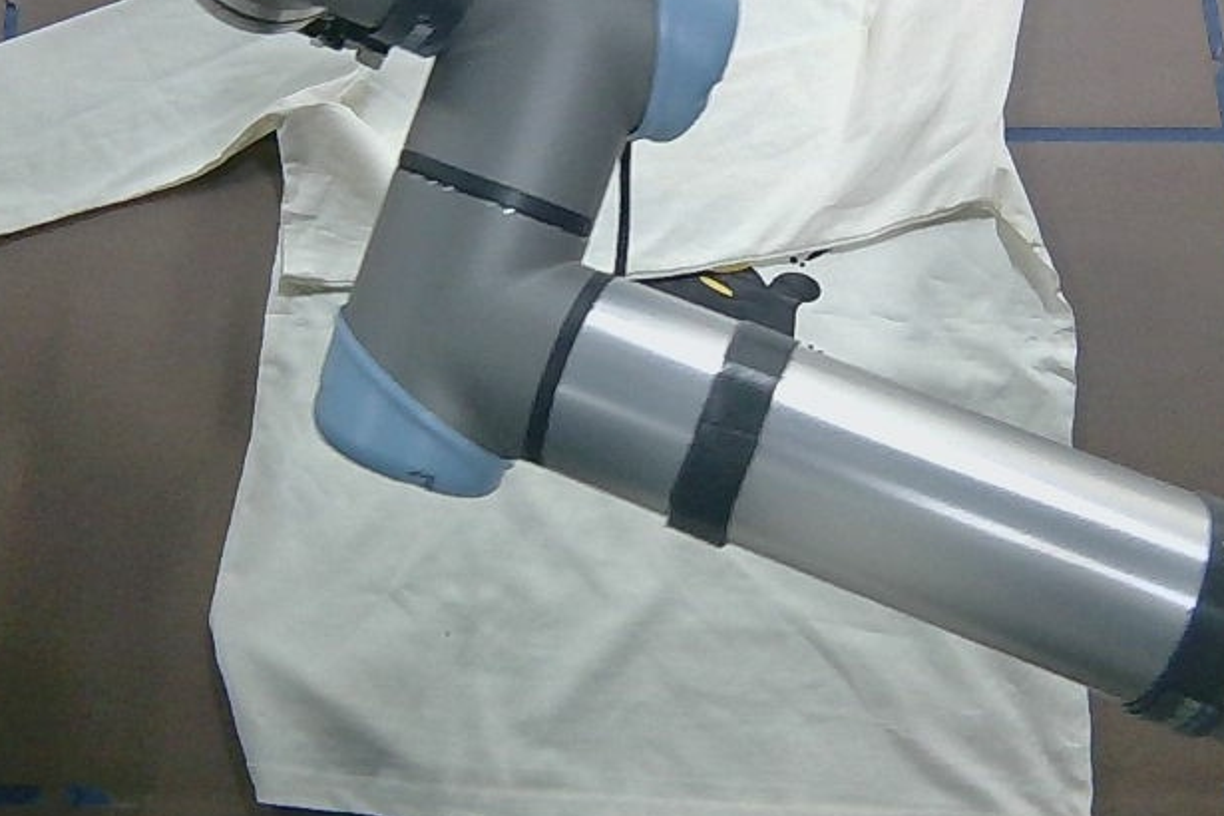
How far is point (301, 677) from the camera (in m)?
0.76
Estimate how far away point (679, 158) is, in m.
0.89
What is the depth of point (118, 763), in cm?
75.9
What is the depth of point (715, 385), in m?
0.46
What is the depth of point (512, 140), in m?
0.47
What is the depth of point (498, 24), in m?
0.47
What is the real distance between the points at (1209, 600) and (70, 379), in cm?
65.8
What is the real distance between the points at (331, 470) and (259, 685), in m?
0.13
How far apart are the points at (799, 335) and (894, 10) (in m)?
0.23
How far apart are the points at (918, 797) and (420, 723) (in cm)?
27.4
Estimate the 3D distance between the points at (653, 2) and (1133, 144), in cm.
52.3
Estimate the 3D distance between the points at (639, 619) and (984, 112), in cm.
38.8
